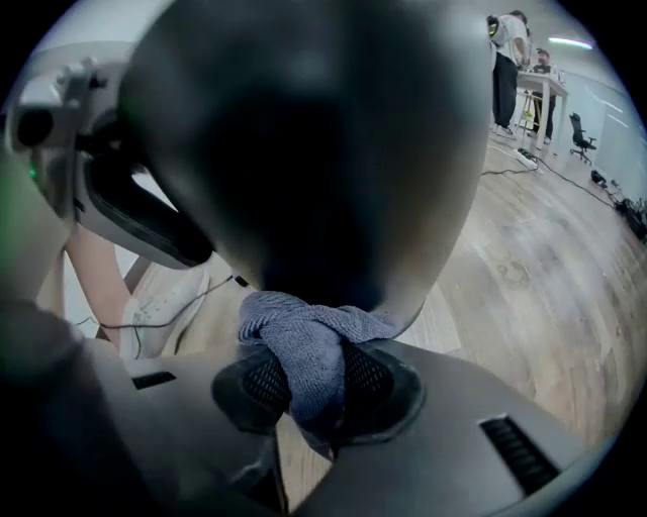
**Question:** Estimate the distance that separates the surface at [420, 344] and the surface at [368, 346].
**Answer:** 131 mm

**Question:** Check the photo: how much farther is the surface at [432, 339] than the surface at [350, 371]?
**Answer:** 73 mm

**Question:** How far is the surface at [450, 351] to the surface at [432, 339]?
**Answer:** 27 mm

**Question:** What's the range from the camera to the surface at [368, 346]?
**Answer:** 74 mm

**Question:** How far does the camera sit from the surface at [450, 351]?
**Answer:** 130 mm

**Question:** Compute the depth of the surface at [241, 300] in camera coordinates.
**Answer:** 269 mm

